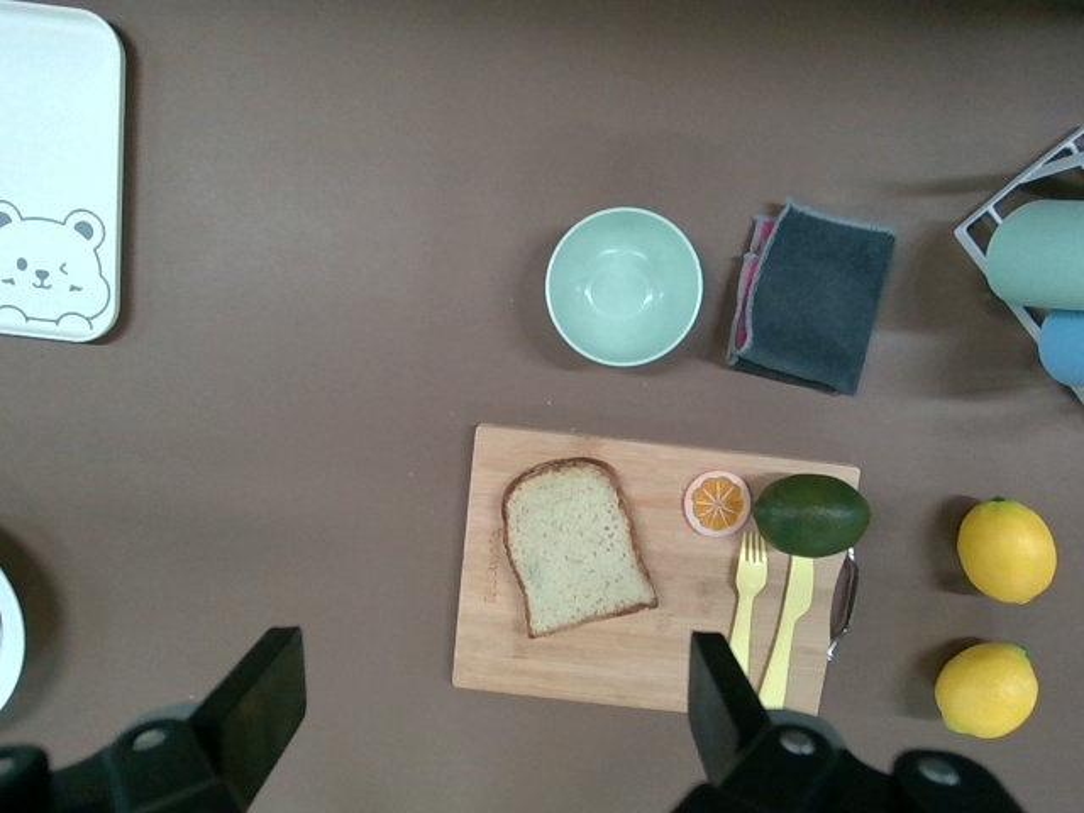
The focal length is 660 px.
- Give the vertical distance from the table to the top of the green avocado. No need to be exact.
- Approximately 7 cm
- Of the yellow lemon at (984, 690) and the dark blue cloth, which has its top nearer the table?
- The dark blue cloth
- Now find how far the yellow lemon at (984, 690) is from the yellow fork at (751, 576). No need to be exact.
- Approximately 21 cm
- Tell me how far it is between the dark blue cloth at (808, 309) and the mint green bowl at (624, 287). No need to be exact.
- Approximately 15 cm
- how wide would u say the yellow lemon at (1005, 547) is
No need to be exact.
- Approximately 7 cm
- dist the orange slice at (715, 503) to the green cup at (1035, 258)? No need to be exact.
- Approximately 30 cm
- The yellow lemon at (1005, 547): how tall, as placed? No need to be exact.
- Approximately 6 cm
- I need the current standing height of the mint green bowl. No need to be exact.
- Approximately 4 cm
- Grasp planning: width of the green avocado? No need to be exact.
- Approximately 9 cm
